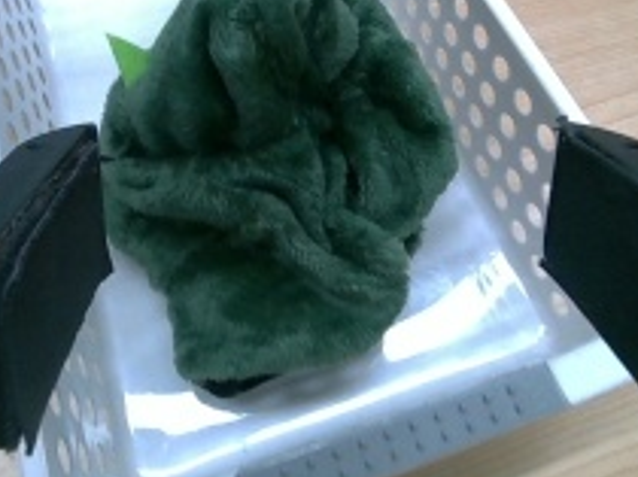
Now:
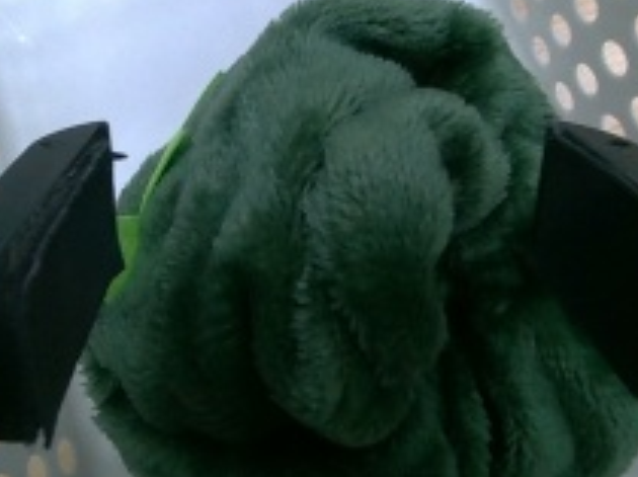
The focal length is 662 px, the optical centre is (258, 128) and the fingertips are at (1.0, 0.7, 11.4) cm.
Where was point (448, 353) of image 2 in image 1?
[326, 135]
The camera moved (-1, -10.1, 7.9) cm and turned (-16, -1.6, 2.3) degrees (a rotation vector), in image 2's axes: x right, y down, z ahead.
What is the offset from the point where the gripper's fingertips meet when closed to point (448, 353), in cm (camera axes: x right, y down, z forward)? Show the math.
Same point in image 1: (326, 135)
Lens distortion: small
With the camera's turn undone = (326, 135) rotated by (16, 1.6, -2.3) degrees = (344, -58)
Parallax in y = -58 - 353 = -411 px
Pixels from centre = -58 - 128 = -186 px
Depth = (focal length * move down - pixels from centre * move ahead) / parallax = (662 * (-10.1) - (-186) * 7.9) / (-411) = (-6686.2 - (-1469.4)) / (-411) = -5216.8 / (-411) = 12.7 cm
Right of the camera = (x - centre x) * depth / focal length = (448 - 258) * 12.7 / 662 = 3.6 cm
Down from the camera = (y - centre y) * depth / focal length = (353 - 128) * 12.7 / 662 = 4.3 cm
Offset = (right, down, depth) - fingertips = (3.6, 4.3, 12.7) - (1.0, 0.7, 11.4) = (2.6, 3.6, 1.3) cm
Is that point where the fingertips would close? no
